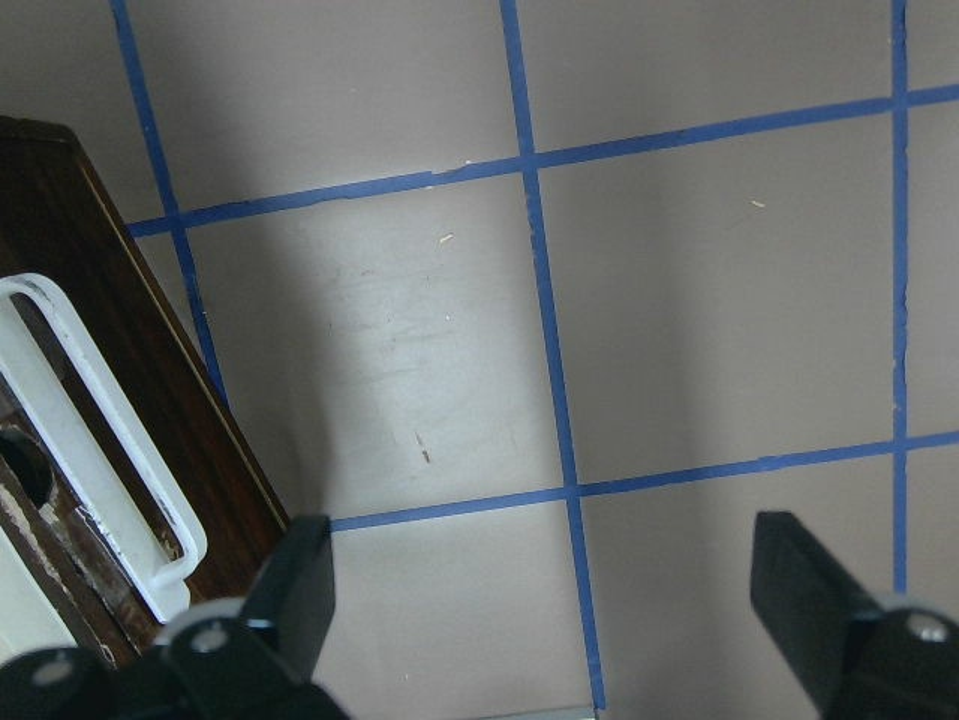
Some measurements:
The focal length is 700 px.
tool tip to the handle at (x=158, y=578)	27 centimeters
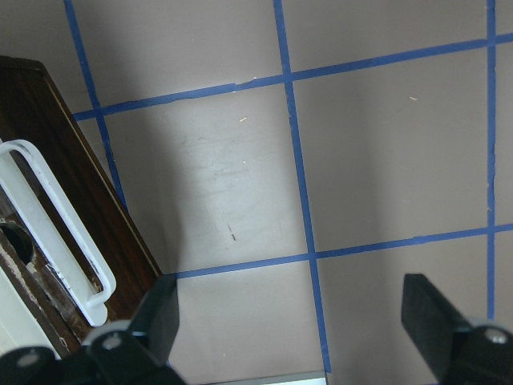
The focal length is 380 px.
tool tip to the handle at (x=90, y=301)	26 centimeters
